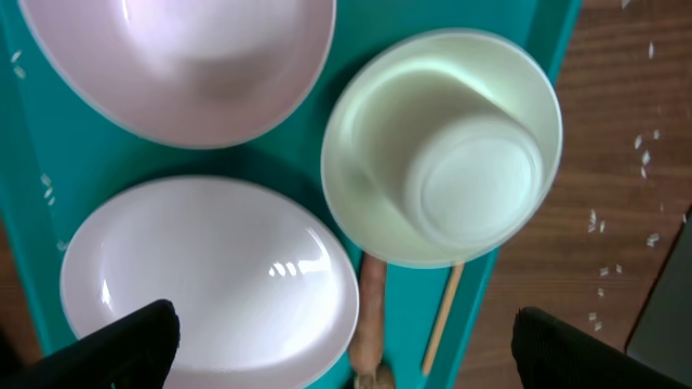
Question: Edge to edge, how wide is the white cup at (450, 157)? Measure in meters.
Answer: 0.056 m wide.

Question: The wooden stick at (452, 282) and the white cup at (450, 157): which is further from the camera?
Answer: That would be the wooden stick.

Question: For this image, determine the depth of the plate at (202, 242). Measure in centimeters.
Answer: I'd say 22.9 cm.

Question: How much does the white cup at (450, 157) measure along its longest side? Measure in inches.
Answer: Approximately 3.3 in.

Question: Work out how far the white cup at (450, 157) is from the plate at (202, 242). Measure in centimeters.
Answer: ~17.3 cm

